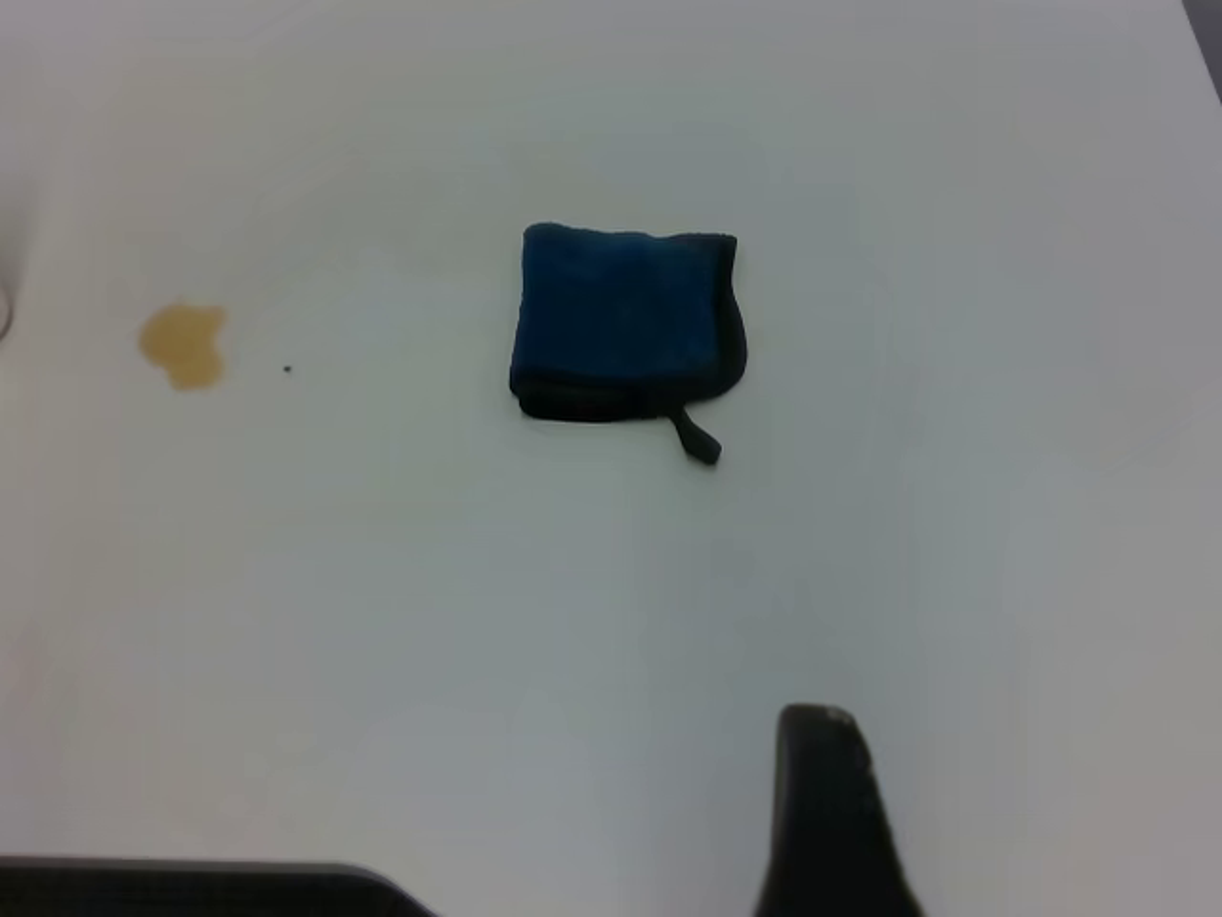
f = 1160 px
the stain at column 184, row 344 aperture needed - 4.1 centimeters
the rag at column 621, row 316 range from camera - 58.6 centimeters
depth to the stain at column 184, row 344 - 59.8 centimeters
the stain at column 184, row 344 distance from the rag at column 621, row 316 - 22.4 centimeters
